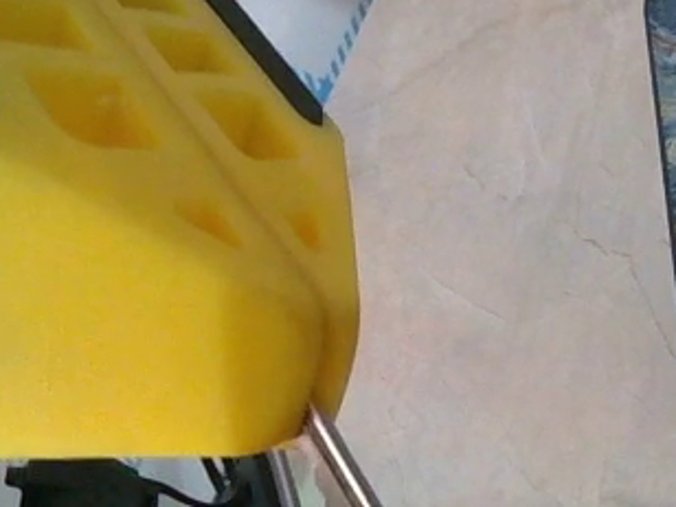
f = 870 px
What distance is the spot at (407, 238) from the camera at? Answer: About 46.3cm.
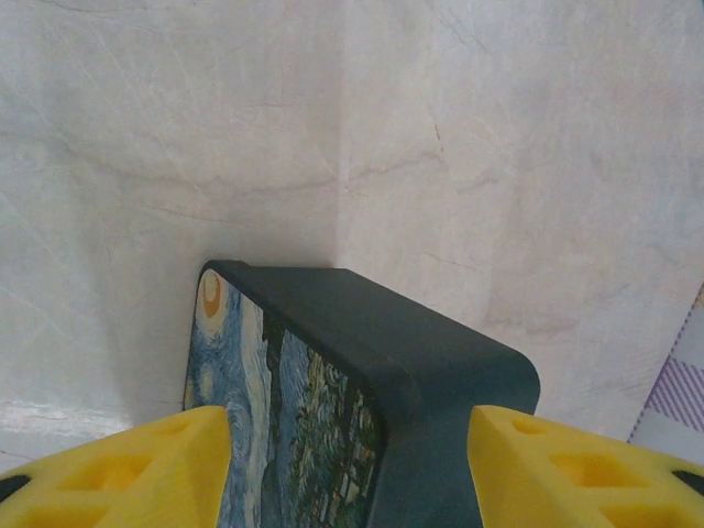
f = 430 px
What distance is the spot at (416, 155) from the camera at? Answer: About 25.1cm.
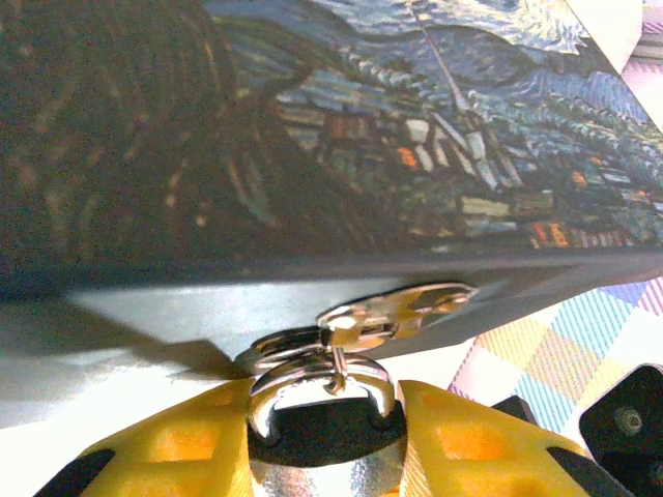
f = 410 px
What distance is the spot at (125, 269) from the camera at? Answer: About 4.1cm.
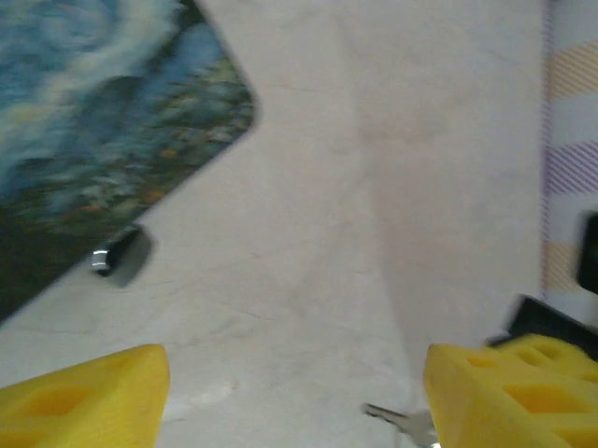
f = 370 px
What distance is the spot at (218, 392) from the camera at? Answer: About 24.5cm.
